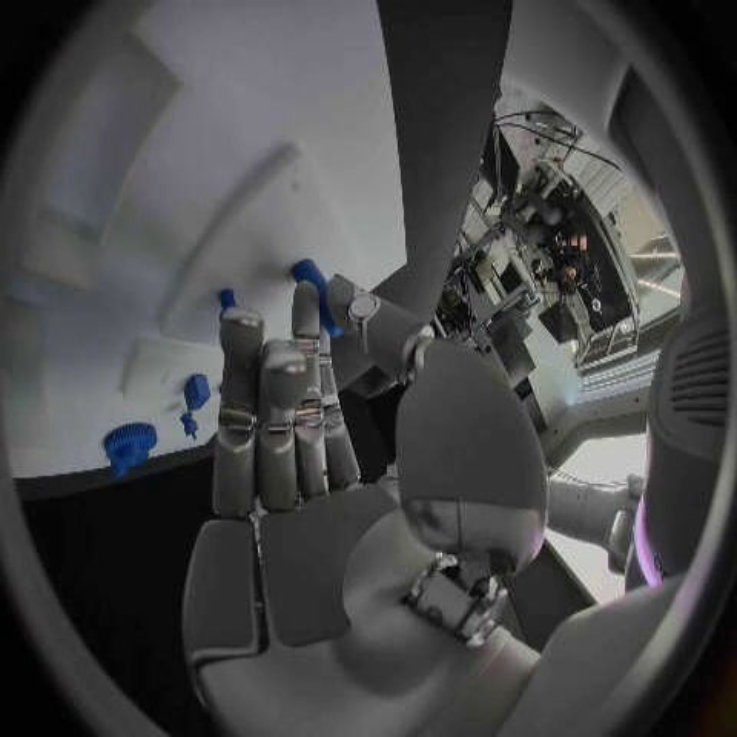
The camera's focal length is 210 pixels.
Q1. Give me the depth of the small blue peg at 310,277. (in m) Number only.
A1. 0.122

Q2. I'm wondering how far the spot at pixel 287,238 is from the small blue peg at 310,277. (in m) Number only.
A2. 0.024

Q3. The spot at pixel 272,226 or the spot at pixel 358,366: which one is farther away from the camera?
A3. spot at pixel 358,366

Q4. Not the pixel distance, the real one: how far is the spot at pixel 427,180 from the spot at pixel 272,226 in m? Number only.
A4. 0.120

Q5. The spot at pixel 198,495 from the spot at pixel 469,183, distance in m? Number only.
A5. 0.893

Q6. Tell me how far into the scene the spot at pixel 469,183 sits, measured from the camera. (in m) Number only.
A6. 0.151

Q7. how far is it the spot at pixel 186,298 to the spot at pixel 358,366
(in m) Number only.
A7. 0.460

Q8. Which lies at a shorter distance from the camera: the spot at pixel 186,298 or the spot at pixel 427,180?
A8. spot at pixel 186,298

